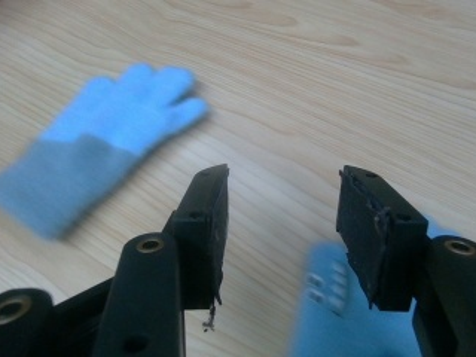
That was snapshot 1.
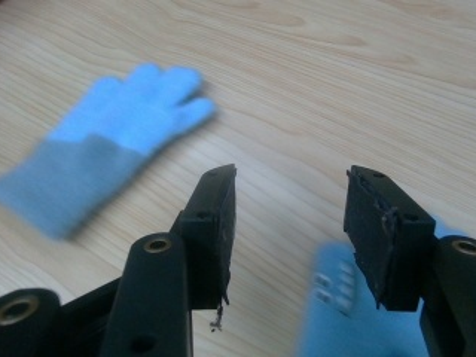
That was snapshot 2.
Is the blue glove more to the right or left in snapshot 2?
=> left
